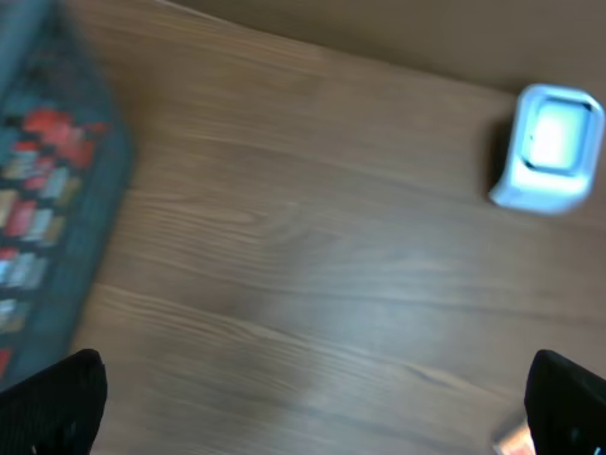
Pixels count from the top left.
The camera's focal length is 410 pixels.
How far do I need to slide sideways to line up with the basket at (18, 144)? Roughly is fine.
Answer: Left 20cm.
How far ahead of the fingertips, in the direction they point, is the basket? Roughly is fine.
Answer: ~21cm.
